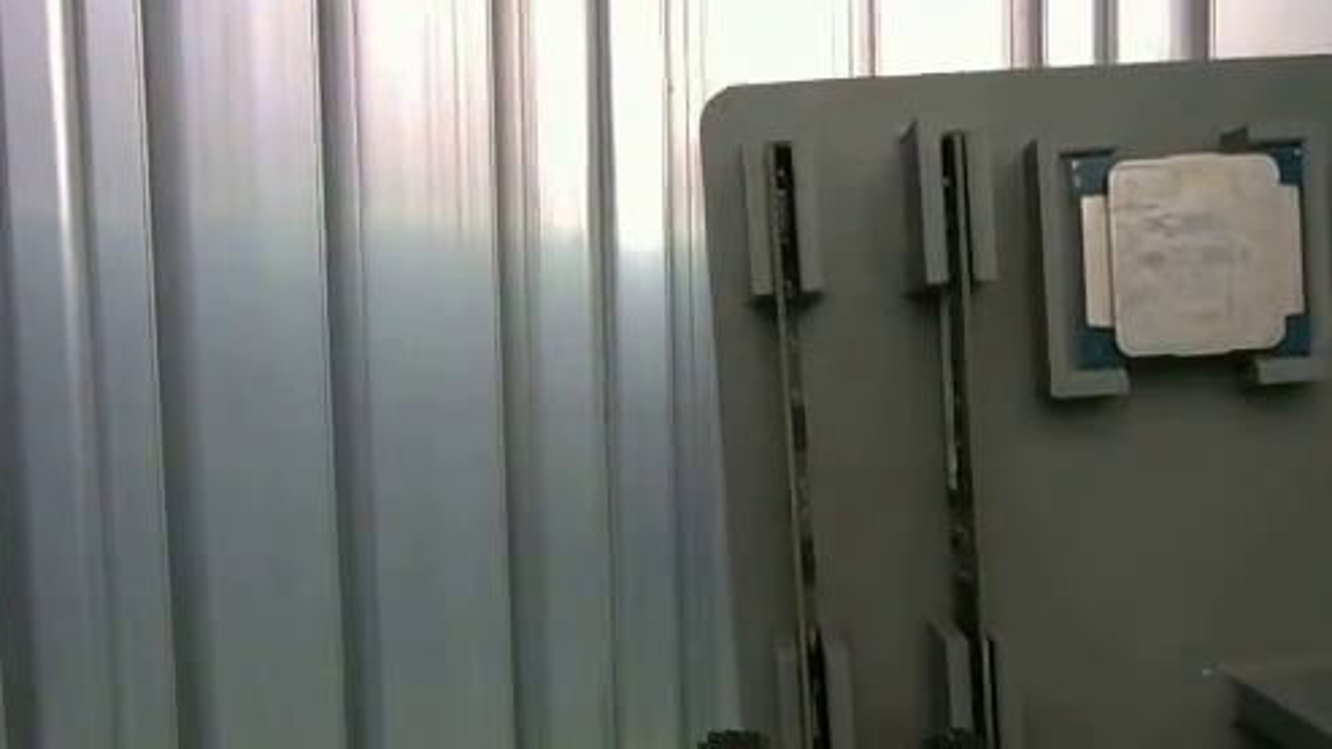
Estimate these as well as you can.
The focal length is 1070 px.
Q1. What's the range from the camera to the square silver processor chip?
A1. The square silver processor chip sits about 23 cm away.

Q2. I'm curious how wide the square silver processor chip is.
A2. Probably around 5 cm.

